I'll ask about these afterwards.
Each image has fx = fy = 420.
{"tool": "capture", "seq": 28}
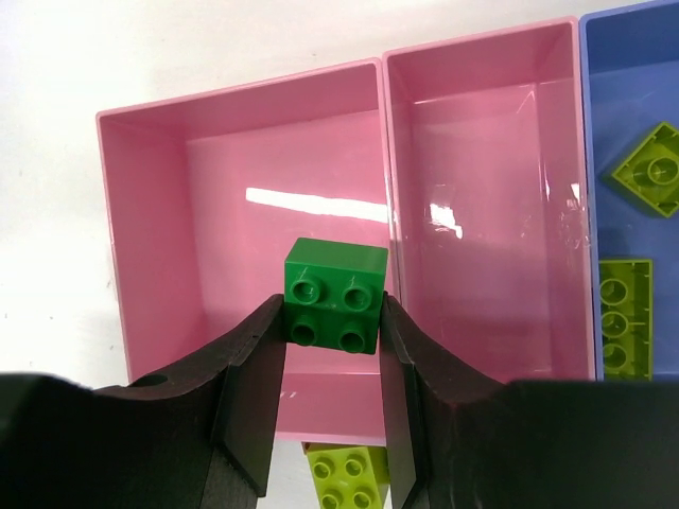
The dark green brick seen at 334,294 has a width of 31 millimeters.
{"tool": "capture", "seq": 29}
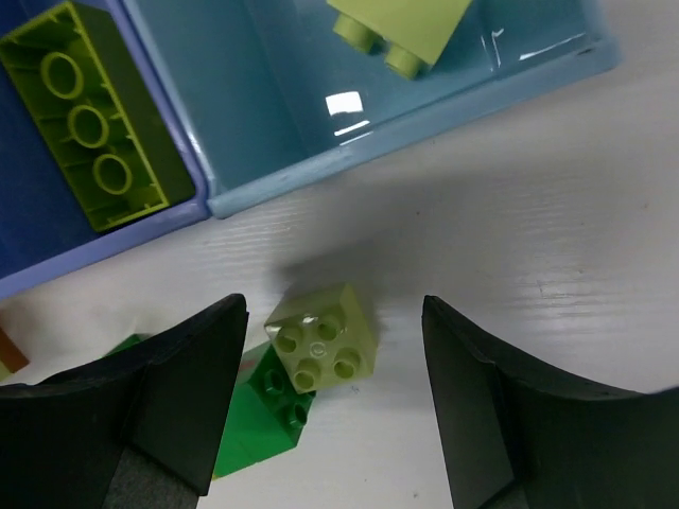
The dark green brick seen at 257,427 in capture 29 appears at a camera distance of 150 millimeters.
